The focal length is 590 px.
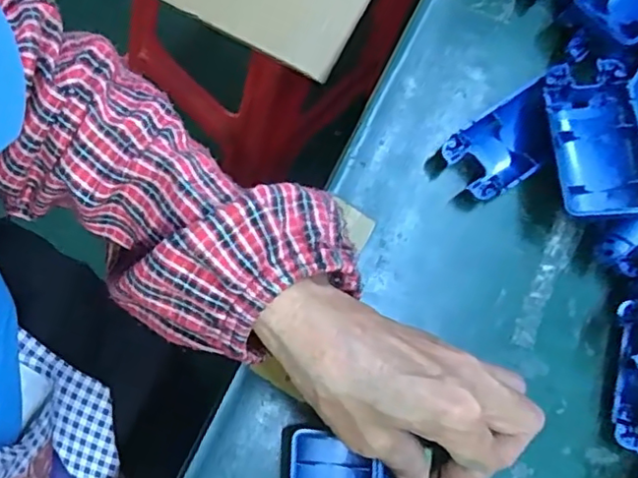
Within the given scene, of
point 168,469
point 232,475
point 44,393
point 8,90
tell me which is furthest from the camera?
point 168,469

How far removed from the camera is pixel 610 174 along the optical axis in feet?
1.219

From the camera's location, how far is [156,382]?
49.4 cm

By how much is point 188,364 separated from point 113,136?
0.272m

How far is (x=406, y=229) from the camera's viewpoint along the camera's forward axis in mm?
364

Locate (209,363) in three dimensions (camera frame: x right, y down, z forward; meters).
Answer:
(-0.098, 0.110, 0.506)

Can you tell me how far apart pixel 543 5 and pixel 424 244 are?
0.170m

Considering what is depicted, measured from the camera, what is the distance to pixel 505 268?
0.371 metres

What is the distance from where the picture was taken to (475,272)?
0.367 meters

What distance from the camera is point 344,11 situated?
53.3 cm

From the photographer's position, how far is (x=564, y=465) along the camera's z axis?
351 mm

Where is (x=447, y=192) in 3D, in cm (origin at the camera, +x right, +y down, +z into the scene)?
(7.2, -2.7, 38.4)

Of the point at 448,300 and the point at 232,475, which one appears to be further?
the point at 448,300

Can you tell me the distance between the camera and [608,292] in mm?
381

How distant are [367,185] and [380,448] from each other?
0.516 feet

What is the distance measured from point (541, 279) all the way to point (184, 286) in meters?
0.213

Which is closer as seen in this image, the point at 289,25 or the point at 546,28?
the point at 546,28

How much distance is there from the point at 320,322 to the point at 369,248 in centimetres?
10.2

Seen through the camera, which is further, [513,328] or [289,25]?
[289,25]

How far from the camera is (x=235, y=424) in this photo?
32.0 centimetres

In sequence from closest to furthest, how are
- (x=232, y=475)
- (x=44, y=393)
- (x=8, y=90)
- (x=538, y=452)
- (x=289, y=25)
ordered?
(x=8, y=90) → (x=232, y=475) → (x=538, y=452) → (x=44, y=393) → (x=289, y=25)

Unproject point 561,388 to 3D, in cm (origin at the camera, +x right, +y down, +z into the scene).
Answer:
(12.7, 8.3, 36.0)

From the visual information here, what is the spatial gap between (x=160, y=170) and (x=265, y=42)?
0.280 metres
